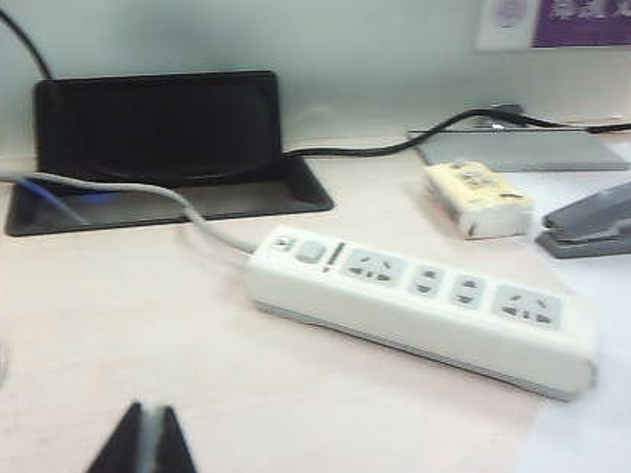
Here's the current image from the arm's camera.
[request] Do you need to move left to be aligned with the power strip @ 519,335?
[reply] no
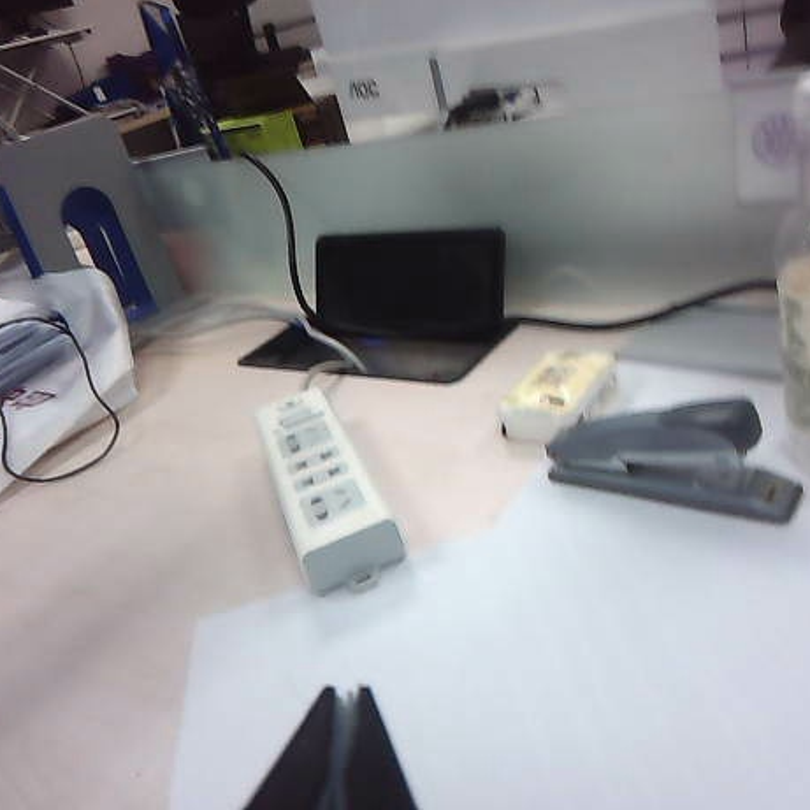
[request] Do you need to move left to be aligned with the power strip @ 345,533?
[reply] yes
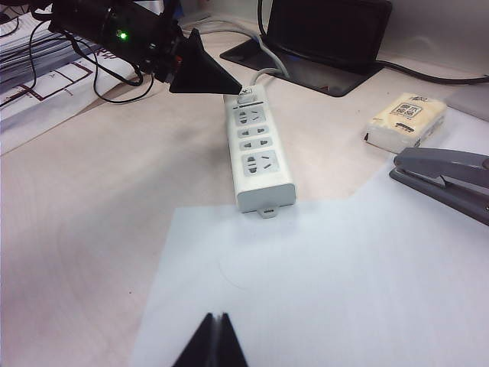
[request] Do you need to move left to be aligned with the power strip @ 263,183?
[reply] no
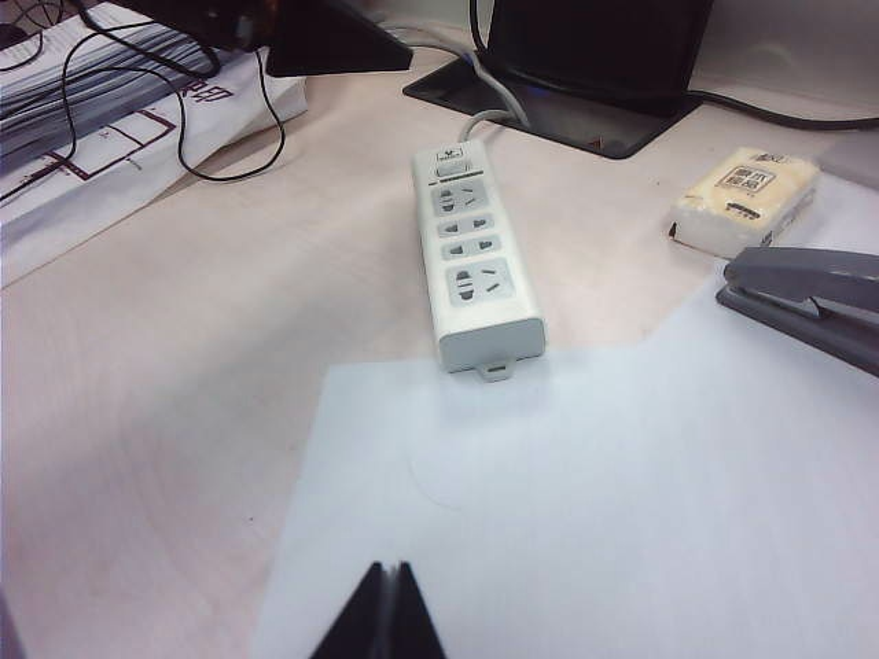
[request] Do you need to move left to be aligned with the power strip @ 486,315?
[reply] no
